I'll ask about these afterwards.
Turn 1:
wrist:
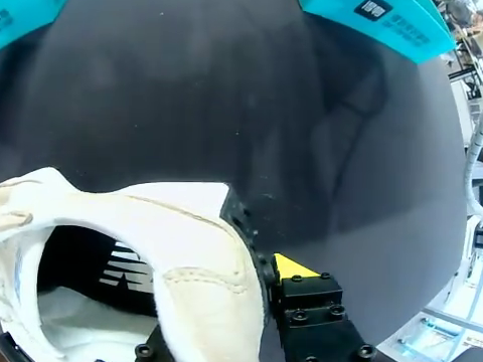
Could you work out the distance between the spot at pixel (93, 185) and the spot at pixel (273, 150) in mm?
200 mm.
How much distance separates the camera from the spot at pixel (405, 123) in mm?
297 mm.
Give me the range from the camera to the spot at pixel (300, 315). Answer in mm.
71 mm.
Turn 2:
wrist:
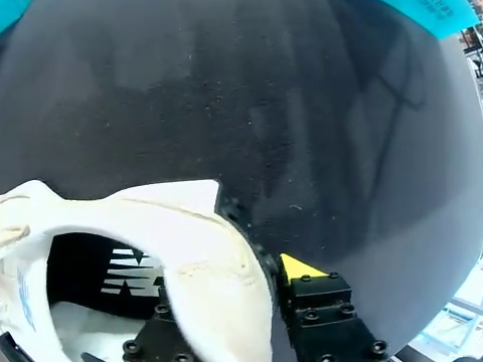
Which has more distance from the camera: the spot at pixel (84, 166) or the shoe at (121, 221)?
The spot at pixel (84, 166).
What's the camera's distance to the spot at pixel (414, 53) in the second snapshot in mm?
201 mm.
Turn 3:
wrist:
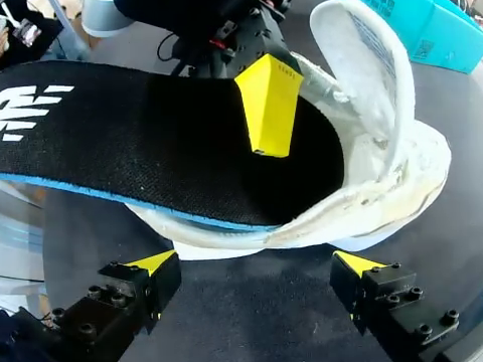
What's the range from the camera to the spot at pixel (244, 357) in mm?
146 mm.
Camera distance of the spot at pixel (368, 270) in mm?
72 mm.
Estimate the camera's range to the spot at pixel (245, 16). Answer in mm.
91 mm.
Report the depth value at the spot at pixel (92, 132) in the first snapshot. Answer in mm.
184 mm.
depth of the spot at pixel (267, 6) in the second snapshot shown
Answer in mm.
153 mm.
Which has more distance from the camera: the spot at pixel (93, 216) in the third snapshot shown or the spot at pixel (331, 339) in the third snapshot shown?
The spot at pixel (93, 216) in the third snapshot shown.
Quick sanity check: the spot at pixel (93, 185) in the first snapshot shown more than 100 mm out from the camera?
Yes.
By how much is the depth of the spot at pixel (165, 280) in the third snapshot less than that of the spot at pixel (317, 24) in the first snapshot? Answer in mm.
166 mm.
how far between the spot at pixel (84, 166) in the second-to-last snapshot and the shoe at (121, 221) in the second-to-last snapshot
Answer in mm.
98 mm.
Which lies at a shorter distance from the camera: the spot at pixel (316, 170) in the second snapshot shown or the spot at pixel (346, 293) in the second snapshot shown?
The spot at pixel (346, 293) in the second snapshot shown.
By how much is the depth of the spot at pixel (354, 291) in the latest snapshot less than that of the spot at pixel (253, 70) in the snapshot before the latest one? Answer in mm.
79 mm.
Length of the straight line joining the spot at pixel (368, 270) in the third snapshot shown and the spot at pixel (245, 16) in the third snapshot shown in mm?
141 mm.
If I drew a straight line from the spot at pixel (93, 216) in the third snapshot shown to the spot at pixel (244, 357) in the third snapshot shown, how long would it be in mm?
224 mm.
